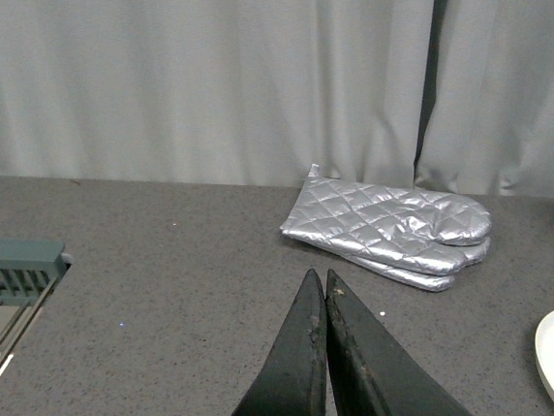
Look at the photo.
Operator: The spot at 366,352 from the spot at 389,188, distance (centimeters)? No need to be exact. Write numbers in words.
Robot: Fifty-three centimetres.
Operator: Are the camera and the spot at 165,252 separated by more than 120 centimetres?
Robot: No.
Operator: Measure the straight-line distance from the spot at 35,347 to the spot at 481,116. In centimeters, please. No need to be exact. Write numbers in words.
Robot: Sixty-five centimetres.
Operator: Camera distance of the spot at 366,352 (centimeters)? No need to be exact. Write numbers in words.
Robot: Seven centimetres.
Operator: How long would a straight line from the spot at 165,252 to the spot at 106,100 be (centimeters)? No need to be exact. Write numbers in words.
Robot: Twenty-five centimetres.
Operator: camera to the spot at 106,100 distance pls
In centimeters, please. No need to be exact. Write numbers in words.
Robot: Fifty-seven centimetres.
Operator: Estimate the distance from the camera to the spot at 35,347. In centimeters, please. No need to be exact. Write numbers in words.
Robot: Thirty-eight centimetres.
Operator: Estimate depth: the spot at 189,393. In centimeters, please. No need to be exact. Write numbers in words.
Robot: Thirty-four centimetres.
